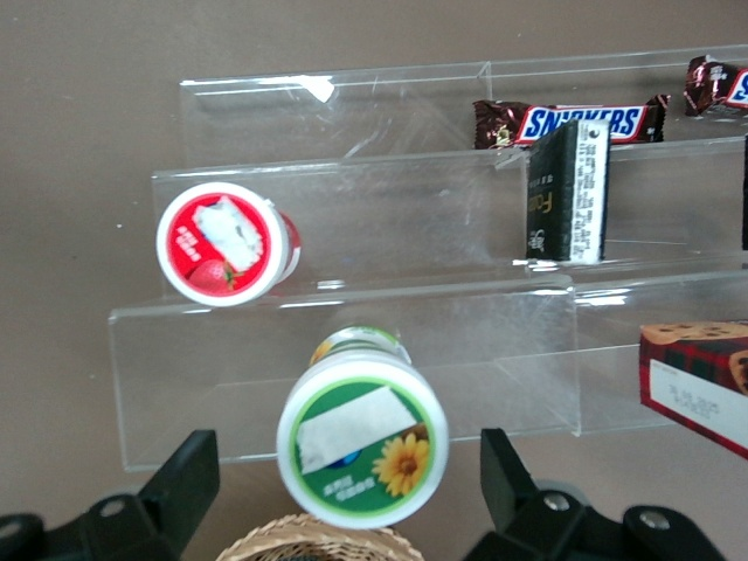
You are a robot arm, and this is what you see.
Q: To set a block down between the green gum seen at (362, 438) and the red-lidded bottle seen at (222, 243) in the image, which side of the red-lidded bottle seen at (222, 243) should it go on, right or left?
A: right
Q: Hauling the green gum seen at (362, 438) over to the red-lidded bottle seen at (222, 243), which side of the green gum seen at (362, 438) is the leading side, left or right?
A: left
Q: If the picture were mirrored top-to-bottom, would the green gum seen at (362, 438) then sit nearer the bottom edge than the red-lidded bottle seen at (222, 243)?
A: no
